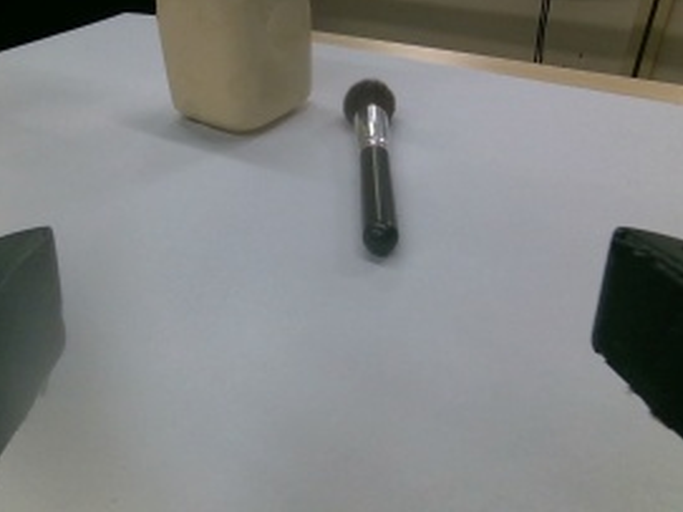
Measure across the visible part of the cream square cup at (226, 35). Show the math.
True span: about 9.9 cm
Opposite edges: (160, 38), (311, 32)
Apparent span = sqrt((311 - 160)^2 + (38 - 32)^2) = 151 px
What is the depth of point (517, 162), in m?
0.308
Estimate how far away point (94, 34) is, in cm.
62.4
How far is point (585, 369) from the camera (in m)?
0.187
